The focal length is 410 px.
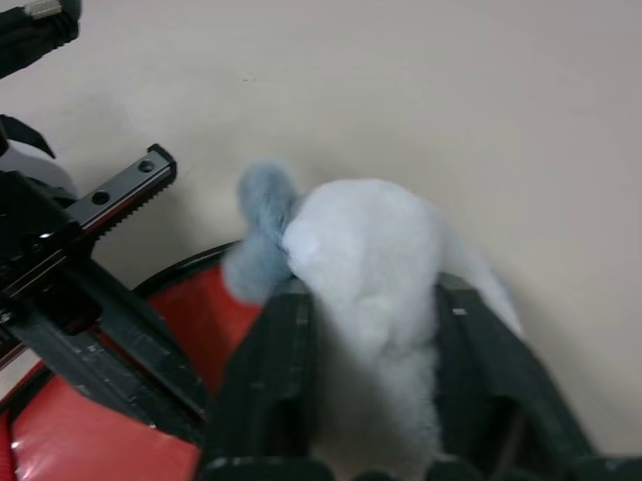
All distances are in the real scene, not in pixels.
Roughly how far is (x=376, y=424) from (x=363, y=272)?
0.030m

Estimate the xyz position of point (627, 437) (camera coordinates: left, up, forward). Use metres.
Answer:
(-0.102, -0.066, 0.135)

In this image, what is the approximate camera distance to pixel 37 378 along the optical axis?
0.146 meters

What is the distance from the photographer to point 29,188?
0.115 metres

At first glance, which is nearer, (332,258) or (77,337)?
(332,258)

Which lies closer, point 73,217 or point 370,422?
point 370,422

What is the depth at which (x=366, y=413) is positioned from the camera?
3.12 inches

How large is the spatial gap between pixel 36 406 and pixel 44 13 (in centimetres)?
12.7

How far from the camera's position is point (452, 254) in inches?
3.87

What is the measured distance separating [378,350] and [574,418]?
1.29 inches

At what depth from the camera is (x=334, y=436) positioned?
79 millimetres

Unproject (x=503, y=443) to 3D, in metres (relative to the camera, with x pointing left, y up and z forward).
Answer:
(-0.030, -0.033, 0.066)

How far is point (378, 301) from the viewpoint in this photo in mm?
81

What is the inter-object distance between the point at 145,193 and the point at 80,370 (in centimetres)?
5.8

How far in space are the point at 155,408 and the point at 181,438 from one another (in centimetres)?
1.3

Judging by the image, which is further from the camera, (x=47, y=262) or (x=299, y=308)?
(x=47, y=262)

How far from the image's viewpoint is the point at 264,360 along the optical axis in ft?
0.219

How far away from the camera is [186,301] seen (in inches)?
6.28

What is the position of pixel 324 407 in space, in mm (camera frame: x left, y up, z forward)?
(-1, -33, 79)

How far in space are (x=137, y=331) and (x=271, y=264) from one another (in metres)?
0.050

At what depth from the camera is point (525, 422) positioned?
62 mm
